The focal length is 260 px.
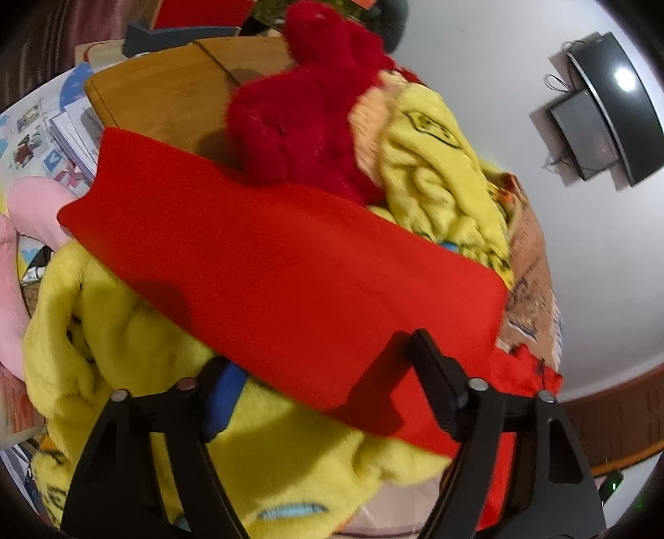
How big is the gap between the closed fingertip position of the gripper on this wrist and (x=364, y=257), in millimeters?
48

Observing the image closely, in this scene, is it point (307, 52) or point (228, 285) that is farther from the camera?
point (307, 52)

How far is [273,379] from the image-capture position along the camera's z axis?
0.099m

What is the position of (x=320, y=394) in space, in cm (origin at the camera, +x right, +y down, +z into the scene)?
(-0.5, 5.7, 10.3)

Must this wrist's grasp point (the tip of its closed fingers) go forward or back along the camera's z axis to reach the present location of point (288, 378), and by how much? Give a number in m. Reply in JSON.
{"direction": "back", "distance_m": 0.030}

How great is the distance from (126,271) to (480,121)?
138.6cm

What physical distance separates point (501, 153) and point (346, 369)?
1351 mm

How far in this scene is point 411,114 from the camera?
18.0cm

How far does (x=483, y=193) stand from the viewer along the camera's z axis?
0.233 m

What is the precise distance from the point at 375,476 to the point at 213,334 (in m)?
0.112

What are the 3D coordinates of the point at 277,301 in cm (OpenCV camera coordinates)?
(-2.6, 1.6, 11.5)

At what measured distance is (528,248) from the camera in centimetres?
36.5

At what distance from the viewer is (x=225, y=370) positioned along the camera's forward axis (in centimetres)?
8.5

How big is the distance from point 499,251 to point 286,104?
247 mm

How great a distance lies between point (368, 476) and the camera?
0.100 metres

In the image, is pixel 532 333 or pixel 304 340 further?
pixel 532 333

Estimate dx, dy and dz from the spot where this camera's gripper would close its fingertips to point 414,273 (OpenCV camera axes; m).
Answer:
(0.053, -0.031, 0.027)

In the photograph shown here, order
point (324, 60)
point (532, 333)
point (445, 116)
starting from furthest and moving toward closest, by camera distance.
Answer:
1. point (532, 333)
2. point (445, 116)
3. point (324, 60)

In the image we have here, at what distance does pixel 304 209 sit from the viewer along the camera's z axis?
0.517 feet

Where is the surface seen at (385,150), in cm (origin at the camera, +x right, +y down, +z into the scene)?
(4.1, -9.0, 18.0)

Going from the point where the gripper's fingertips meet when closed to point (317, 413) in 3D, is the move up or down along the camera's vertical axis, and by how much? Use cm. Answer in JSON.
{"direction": "down", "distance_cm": 3.6}

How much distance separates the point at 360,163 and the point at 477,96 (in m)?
1.218

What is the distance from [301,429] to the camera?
0.334 ft

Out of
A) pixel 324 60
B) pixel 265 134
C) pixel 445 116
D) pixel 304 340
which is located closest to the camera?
pixel 304 340

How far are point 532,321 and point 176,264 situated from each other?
69.7cm

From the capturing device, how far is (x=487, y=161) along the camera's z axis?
103.4 centimetres

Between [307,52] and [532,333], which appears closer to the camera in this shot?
[307,52]
